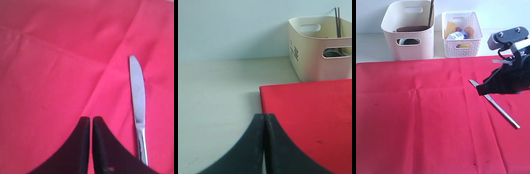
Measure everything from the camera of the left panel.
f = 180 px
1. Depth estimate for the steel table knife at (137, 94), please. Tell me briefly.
Estimated at 23.9 cm.
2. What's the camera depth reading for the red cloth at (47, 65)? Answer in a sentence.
The red cloth at (47, 65) sits about 27.3 cm away.
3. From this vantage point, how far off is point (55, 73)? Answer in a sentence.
Point (55, 73) sits about 26.8 cm away.
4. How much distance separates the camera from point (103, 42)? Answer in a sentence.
I'd say 27.5 cm.
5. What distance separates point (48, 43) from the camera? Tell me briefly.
Close to 28.5 cm.
